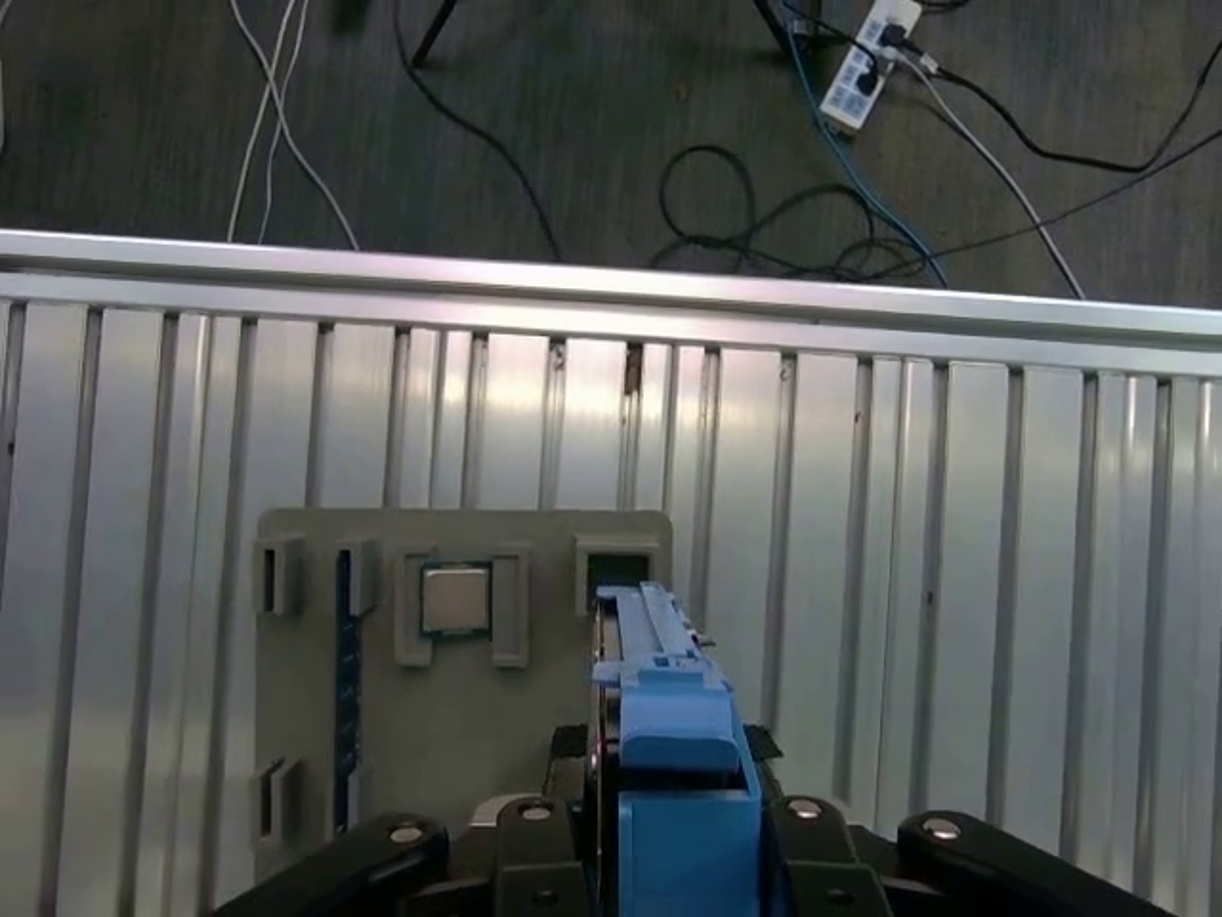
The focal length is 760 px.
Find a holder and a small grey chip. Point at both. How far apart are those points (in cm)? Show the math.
Holder: pixel (459, 725), depth ≈ 37.4 cm
Small grey chip: pixel (453, 597), depth ≈ 36.8 cm
Gap in the image plane ≈ 6.5 cm
Depth gap = 37.4 - 36.8 = 0.6 cm
Distance = sqrt(gap in the image plane^2 + depth gap^2) = sqrt(6.5^2 + 0.6^2) = 6.5 cm
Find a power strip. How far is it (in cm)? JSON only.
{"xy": [867, 48], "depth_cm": 121.5}
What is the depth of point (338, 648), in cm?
35.2
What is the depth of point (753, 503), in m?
0.390
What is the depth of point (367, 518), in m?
0.377
